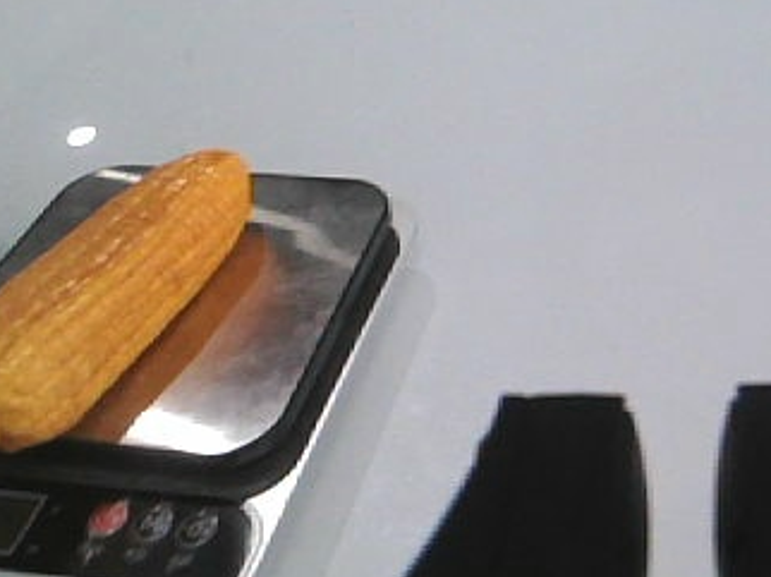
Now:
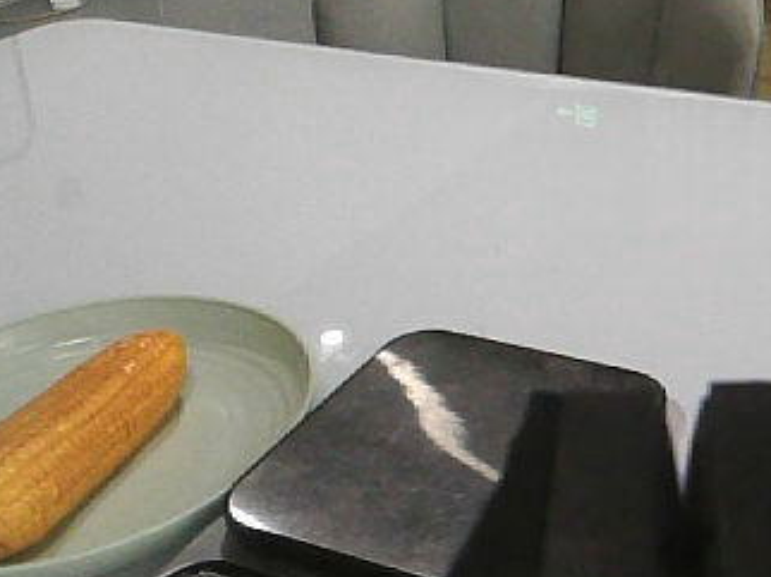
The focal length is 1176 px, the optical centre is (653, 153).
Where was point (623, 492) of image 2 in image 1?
on the gripper
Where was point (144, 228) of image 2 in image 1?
out of view
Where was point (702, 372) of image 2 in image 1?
[436, 155]
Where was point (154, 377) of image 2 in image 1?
out of view
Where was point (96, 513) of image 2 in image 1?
out of view
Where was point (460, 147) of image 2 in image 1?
out of view
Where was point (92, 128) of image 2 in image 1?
out of view
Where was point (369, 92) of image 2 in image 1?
out of view
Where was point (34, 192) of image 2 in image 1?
out of view
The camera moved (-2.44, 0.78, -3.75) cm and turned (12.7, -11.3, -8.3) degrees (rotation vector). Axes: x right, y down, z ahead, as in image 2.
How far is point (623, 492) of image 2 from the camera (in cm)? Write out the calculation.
Same point in image 1: it moves with the camera, so can't triangulate
Depth by eye ≈ 9.6 cm
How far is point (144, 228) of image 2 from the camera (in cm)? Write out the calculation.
Same point in image 1: out of view, so can't triangulate
Depth by eye ≈ 73.0 cm
